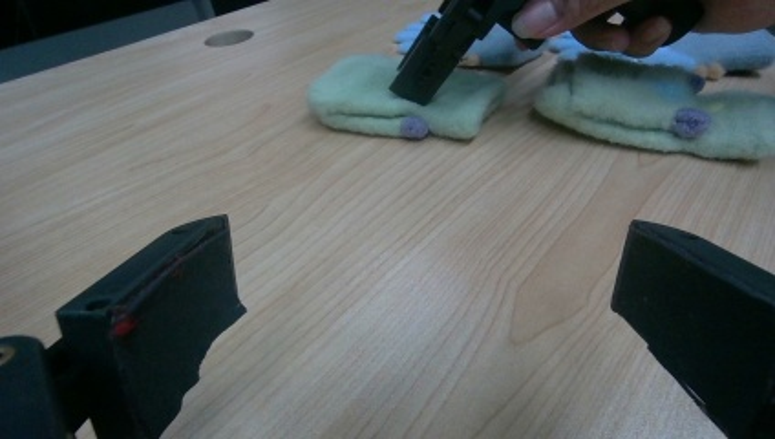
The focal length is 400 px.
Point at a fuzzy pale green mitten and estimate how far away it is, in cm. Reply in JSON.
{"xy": [353, 103], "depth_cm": 23.1}
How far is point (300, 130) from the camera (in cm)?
25.2
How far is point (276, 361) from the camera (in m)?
0.136
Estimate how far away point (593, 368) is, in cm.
12.6
